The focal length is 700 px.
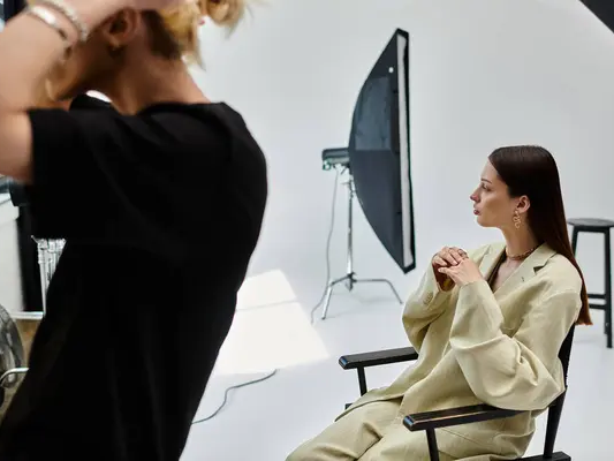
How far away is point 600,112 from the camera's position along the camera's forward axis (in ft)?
17.4

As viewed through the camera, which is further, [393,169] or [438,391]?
[393,169]

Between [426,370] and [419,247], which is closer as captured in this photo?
[426,370]

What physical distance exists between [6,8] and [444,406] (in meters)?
1.83

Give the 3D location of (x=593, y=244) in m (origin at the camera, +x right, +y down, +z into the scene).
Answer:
(2.22, 0.11, 5.41)

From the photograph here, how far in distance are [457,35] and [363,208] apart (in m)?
2.05

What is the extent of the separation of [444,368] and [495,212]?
45 centimetres

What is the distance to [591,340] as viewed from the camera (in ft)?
12.8

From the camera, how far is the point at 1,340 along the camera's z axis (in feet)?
7.70

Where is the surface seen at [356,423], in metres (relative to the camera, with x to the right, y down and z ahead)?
(0.14, 0.53, 1.92)

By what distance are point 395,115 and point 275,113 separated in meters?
2.61

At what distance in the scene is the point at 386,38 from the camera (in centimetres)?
526

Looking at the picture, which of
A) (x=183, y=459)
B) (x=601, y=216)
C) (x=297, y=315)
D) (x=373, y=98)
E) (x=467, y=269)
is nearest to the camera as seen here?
(x=467, y=269)

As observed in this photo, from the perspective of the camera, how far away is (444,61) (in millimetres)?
5314

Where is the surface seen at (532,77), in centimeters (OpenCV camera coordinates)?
(171, -116, 531)

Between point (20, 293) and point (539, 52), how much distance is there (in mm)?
4010

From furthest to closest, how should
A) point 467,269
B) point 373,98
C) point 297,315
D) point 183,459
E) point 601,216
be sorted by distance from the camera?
point 601,216
point 297,315
point 373,98
point 183,459
point 467,269

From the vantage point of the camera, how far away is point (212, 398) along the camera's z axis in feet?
10.9

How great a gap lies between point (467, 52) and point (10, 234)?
355 cm

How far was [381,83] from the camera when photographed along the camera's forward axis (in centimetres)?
311

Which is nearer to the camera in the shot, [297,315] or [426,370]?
[426,370]

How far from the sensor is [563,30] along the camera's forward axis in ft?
17.3

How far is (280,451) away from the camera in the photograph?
282cm
